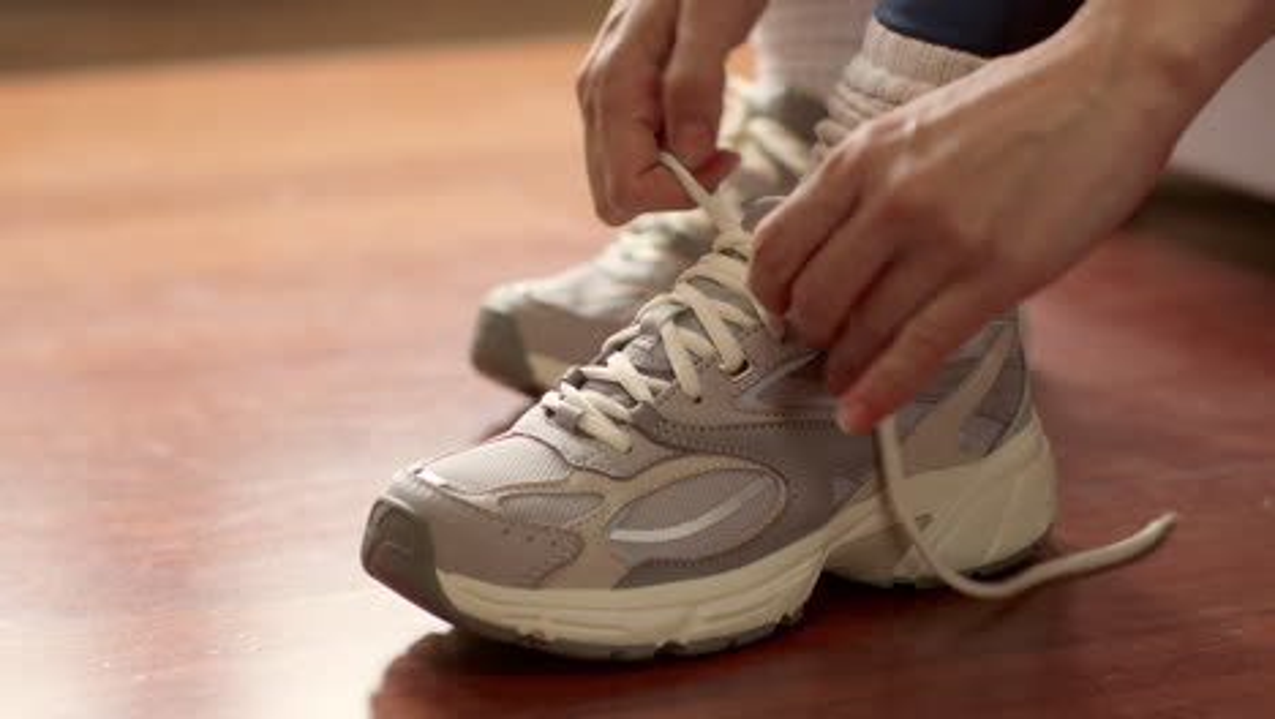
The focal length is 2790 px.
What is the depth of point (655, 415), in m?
1.056
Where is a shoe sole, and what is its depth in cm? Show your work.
Pixel: (745, 595)
Endpoints: (369, 573), (1050, 518)
Apparent span = √((1050 - 369)² + (573 - 518)²) = 683 px
Physical span ≈ 26.0 cm
Depth = focal length · physical span / apparent span = 2790 · 26.0 / 683 = 106.2 cm
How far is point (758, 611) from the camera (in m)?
1.062
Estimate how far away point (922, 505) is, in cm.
110.1
